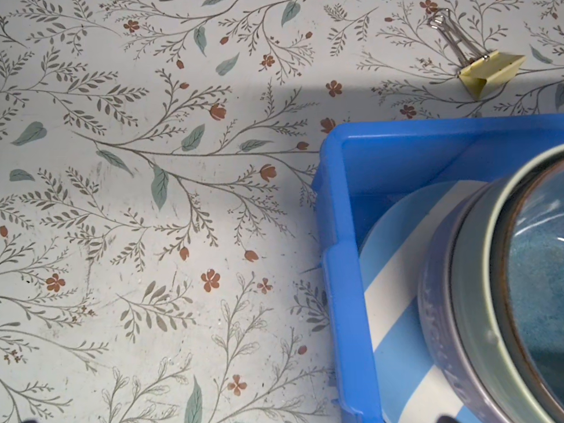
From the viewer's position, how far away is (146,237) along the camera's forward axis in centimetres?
32.3

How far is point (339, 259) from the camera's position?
0.791 feet

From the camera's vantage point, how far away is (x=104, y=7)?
0.386 m

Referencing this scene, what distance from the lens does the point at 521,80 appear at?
0.429m

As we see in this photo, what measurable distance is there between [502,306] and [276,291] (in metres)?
0.174

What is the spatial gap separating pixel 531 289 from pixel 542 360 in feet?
0.123

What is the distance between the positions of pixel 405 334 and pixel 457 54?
286mm

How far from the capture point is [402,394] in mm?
269

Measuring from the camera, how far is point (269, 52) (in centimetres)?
39.7

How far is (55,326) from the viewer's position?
0.953ft

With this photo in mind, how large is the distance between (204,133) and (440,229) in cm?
21.5

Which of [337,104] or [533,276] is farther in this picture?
[337,104]

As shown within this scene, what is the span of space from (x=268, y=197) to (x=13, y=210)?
0.223 meters

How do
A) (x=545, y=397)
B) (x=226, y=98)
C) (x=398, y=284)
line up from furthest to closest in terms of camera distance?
(x=226, y=98)
(x=398, y=284)
(x=545, y=397)

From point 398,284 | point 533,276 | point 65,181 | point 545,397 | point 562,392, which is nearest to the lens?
point 545,397

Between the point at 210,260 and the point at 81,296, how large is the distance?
0.109 metres

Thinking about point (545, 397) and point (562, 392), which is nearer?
point (545, 397)

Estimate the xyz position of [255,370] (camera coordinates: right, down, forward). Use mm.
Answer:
(-23, 117, 306)

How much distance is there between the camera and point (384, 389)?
10.47 inches

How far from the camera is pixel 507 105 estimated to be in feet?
1.367

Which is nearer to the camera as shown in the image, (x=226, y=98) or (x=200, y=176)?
(x=200, y=176)

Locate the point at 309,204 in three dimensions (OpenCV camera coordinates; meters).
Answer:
(0.022, -0.006, 0.355)

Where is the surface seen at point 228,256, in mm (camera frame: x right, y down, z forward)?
(-47, 36, 330)
